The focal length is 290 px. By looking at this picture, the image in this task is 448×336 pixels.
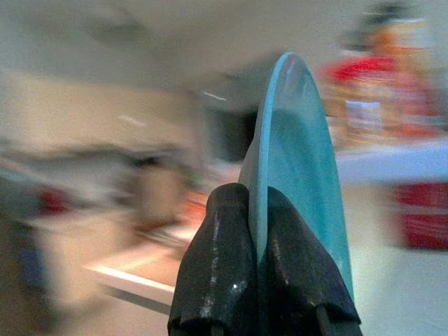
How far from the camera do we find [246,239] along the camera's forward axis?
64mm

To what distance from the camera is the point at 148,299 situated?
62.0cm

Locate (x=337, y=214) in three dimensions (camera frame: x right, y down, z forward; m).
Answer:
(0.087, 0.036, 0.222)

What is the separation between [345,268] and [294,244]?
0.597ft

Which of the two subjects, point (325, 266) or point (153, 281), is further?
point (153, 281)

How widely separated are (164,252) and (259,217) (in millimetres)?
842

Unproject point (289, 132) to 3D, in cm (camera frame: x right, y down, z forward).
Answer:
(4.1, -2.3, 18.1)

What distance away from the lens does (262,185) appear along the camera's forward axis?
0.240 ft

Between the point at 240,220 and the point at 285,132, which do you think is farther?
the point at 285,132

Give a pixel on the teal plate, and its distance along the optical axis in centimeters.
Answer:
(297,169), 19.7 centimeters

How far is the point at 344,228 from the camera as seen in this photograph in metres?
0.224

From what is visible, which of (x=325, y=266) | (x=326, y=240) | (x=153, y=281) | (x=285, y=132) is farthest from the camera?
(x=153, y=281)

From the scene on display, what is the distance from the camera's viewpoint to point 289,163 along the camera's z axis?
0.618 ft

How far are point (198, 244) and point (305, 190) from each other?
6.12 inches

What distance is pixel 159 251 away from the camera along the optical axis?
86.5 cm

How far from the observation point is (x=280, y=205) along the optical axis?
72 mm

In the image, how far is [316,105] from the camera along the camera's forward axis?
0.189 metres
